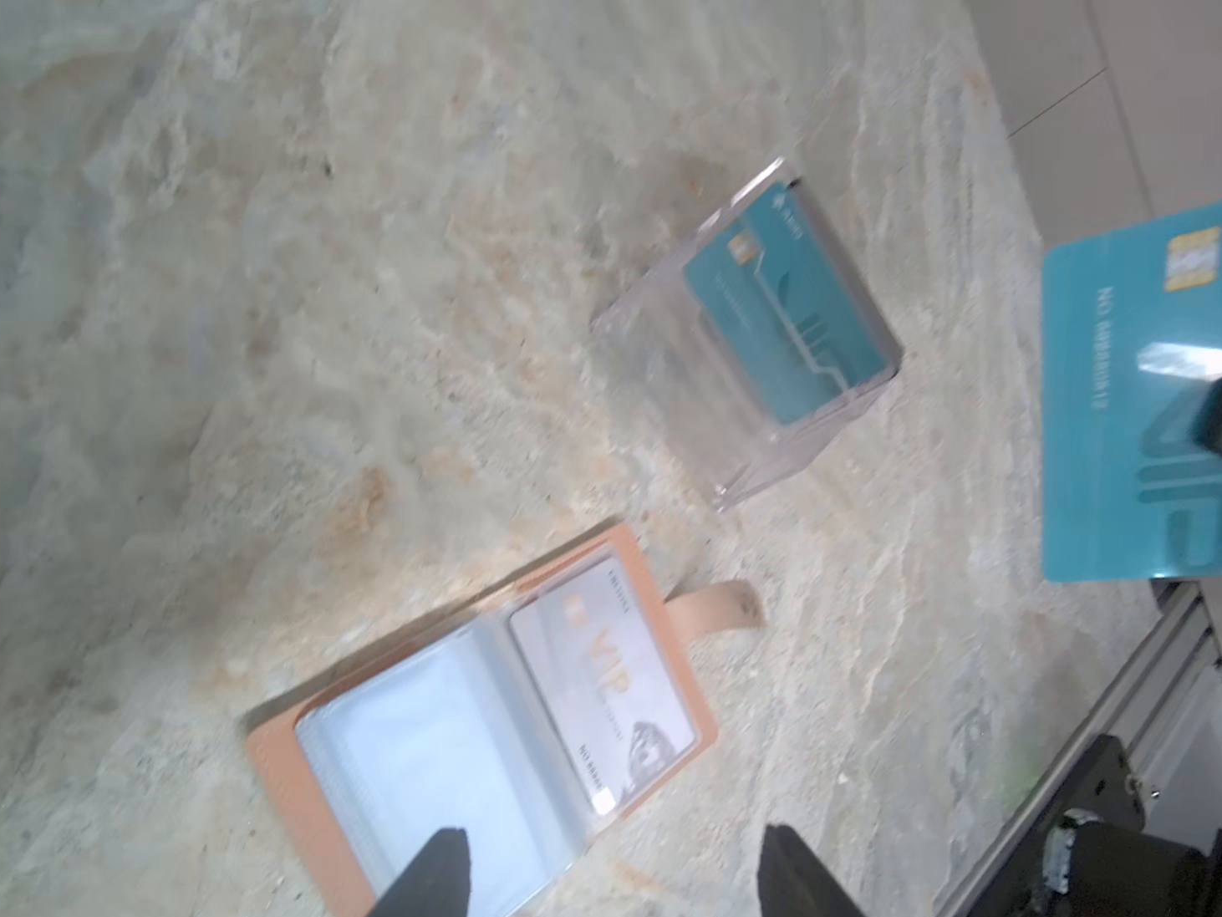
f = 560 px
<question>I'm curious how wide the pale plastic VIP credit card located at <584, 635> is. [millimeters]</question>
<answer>About 53 millimeters</answer>
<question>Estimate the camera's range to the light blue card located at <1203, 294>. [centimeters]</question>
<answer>About 14.5 centimeters</answer>
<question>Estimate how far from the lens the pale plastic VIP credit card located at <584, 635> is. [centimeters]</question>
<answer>About 23.1 centimeters</answer>
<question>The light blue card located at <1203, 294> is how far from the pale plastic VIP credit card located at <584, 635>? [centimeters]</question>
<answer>About 21.1 centimeters</answer>
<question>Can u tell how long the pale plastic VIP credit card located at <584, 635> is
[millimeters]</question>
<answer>About 87 millimeters</answer>
